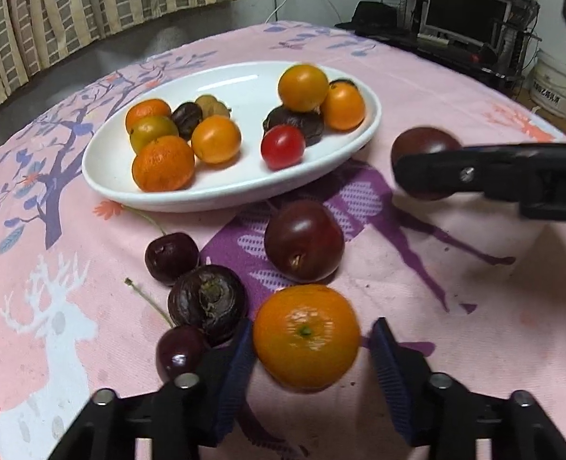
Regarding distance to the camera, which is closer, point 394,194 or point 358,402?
point 358,402

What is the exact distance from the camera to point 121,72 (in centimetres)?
46.9

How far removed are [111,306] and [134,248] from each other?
4.0 cm

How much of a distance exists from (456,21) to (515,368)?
1.561 m

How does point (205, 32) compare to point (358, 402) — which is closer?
point (358, 402)

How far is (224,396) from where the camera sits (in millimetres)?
76

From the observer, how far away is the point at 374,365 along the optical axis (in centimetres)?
11.4

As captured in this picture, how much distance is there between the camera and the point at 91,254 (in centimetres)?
16.8

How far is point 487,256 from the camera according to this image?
5.71 inches

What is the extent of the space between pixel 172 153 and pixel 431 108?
26.4 centimetres

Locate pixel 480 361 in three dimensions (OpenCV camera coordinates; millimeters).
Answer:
(93, 62, 104)

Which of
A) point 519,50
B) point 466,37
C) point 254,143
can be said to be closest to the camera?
point 254,143

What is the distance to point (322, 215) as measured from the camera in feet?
0.442

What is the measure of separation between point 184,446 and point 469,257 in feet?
0.553

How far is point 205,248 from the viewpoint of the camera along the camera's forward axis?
0.542 ft

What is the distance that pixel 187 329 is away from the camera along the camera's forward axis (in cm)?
10.9

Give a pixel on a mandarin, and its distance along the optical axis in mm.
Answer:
[306, 335], 97 mm

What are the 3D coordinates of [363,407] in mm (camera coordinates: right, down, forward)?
(32, 73, 101)

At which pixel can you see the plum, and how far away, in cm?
[425, 142], 12.2 cm

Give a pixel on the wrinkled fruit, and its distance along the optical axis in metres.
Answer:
(208, 301), 0.123 metres
